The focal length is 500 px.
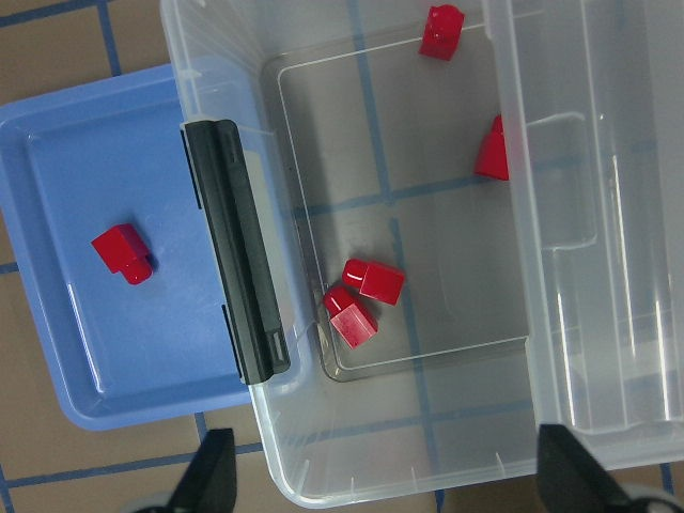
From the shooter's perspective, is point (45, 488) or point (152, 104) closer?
point (152, 104)

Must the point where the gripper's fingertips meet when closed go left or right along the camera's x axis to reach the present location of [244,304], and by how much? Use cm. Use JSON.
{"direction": "left", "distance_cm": 7.9}

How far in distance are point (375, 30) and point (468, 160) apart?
0.148 meters

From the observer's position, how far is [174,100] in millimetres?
471

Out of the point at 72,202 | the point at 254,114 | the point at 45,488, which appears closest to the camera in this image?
the point at 254,114

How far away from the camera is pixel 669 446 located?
33.4 centimetres

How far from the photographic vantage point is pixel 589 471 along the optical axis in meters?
0.117

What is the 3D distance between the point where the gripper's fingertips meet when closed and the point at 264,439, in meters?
0.210

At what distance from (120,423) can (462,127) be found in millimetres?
449

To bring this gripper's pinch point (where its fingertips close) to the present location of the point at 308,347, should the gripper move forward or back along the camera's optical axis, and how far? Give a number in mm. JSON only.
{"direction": "forward", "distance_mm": 315}

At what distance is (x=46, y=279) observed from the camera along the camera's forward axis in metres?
0.488

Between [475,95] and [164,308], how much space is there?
36.9 centimetres

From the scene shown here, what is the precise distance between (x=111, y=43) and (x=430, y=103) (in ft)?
1.009

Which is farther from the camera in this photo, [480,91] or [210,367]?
[210,367]

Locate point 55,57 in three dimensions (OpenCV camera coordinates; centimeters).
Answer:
(-27.8, -19.4, 47.5)

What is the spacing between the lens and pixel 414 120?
1.535ft

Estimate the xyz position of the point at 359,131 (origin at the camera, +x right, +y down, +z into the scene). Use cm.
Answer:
(1.4, -12.1, 47.2)

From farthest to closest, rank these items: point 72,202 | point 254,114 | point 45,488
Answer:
point 45,488
point 72,202
point 254,114

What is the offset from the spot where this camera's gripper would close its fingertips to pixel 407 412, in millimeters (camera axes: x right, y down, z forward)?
(49, 93, 325)

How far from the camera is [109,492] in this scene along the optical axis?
0.540m

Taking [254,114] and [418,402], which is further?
[418,402]

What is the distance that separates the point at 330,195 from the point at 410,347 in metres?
0.172

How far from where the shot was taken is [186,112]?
0.315m

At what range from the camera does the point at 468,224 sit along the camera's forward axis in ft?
1.571

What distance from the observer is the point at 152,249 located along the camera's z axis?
0.497 metres

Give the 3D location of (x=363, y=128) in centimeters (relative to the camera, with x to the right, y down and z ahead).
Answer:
(1.8, -12.3, 47.1)

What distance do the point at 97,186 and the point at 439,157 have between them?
336mm
